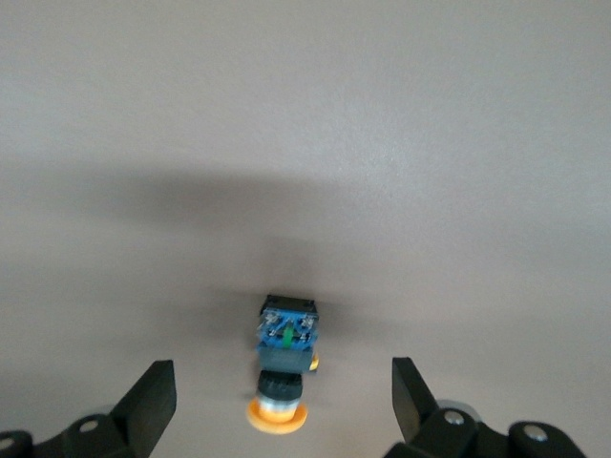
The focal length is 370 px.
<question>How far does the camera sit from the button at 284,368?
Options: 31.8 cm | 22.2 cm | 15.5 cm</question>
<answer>22.2 cm</answer>
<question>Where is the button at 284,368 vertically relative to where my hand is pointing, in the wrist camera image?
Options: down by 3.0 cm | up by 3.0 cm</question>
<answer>down by 3.0 cm</answer>
